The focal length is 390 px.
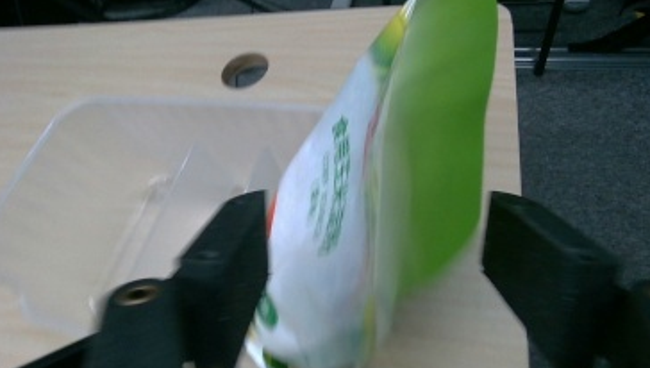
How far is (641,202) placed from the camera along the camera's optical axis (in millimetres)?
857

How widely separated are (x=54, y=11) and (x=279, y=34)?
1438 millimetres

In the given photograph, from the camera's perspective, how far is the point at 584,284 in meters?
0.063

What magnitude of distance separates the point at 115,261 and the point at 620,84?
4.092ft

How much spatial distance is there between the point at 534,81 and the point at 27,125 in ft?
3.782

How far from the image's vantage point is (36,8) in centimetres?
138.2

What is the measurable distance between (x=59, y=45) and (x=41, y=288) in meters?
0.362

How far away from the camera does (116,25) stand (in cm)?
49.1

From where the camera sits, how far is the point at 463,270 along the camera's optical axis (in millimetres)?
248

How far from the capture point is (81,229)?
0.950ft

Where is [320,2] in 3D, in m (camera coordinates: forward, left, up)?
(1.509, 0.015, 0.696)

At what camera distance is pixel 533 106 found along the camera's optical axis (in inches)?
41.29

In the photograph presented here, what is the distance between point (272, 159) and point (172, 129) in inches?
2.96

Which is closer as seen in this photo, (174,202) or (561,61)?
(174,202)

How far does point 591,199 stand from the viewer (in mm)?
887

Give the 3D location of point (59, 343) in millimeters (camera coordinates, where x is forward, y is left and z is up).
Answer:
(288, 194, -117)

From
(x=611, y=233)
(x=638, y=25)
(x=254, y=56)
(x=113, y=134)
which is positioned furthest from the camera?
(x=638, y=25)

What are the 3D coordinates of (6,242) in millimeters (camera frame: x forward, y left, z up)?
(244, 195, -36)

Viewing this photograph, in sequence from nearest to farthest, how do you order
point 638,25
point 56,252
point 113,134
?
point 56,252, point 113,134, point 638,25

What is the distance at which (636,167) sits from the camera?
90.2cm

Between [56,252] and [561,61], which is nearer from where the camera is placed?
[56,252]

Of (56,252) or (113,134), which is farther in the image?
(113,134)

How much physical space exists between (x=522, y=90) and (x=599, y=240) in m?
0.466
